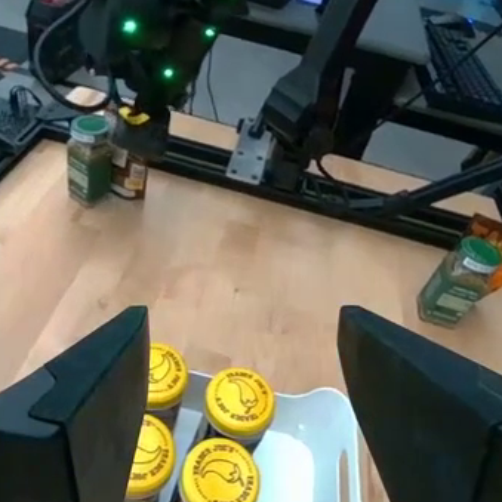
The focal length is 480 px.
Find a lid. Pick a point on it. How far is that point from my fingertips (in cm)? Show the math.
Where the fingertips would meet: pixel (242, 334), depth ≈ 11.0 cm
Lid: pixel (218, 473), depth ≈ 29.1 cm
Ahead = object depth - fingertip depth = 29.1 - 11.0 = 18.1 cm
Right of the fingertips ≈ 0.2 cm
Down from the fingertips ≈ 11.6 cm
Total distance = sqrt(ahead^2 + right^2 + down^2) = sqrt(18.1^2 + 0.2^2 + 11.6^2) = 21.5 cm
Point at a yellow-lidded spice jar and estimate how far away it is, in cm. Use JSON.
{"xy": [153, 465], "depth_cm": 28.6}
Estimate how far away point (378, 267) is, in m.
0.628
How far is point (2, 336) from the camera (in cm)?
46.2
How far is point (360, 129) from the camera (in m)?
0.932
